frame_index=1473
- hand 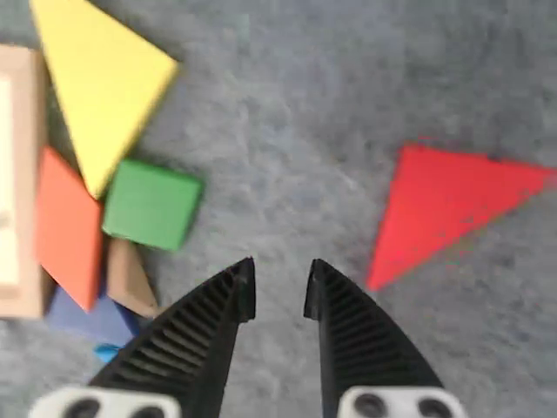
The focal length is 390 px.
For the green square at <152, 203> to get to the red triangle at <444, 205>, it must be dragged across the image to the right.
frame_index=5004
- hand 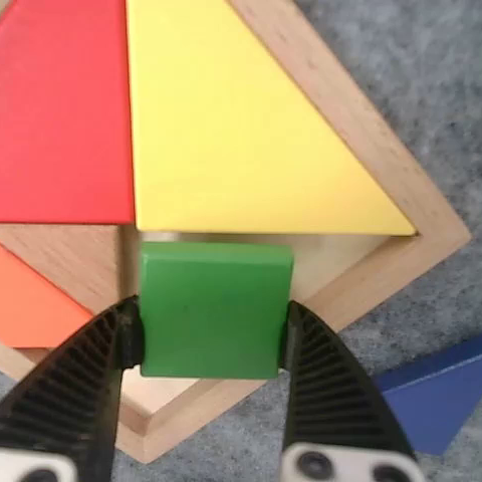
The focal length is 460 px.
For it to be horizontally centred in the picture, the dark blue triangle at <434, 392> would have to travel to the left.
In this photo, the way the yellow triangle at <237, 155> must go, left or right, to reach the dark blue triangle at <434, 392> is right.
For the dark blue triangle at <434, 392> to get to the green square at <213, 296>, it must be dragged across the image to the left.
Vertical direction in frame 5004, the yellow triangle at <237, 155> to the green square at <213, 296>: down.
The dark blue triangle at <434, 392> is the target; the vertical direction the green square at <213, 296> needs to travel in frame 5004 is down.
